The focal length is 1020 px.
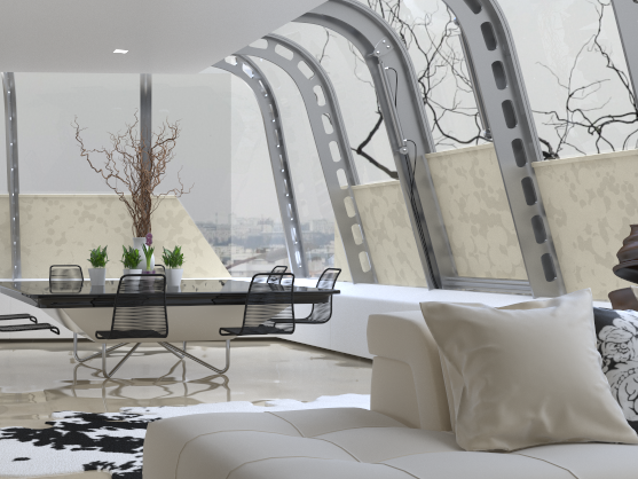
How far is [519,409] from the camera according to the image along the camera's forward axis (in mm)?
3266

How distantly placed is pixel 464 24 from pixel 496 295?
7.09ft

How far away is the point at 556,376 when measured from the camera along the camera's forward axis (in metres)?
3.30

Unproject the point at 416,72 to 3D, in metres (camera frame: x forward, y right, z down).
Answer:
(8.92, 0.84, -1.44)

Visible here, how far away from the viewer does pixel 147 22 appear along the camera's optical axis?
8006mm

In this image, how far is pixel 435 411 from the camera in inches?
142

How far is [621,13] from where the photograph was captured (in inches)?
243

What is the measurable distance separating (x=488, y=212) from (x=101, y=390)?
3.42m

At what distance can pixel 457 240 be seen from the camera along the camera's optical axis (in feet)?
29.5

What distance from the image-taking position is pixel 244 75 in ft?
37.0

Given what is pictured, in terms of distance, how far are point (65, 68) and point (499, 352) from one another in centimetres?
762

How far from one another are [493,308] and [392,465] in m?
0.77

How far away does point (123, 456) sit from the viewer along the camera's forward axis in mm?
5243

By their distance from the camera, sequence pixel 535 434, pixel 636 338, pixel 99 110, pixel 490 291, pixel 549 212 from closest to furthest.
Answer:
pixel 535 434, pixel 636 338, pixel 549 212, pixel 490 291, pixel 99 110

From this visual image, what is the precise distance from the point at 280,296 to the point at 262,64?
13.1 ft

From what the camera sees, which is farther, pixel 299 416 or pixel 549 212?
pixel 549 212

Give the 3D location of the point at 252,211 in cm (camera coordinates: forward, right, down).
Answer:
(1221, -80, -34)

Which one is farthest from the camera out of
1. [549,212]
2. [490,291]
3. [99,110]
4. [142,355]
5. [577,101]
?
[99,110]

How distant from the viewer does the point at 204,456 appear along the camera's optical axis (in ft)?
10.4

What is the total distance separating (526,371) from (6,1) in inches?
211

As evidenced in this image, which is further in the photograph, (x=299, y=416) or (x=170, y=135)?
(x=170, y=135)

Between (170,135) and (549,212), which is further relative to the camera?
(170,135)

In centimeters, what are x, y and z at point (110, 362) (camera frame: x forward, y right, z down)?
(958, -199, 118)
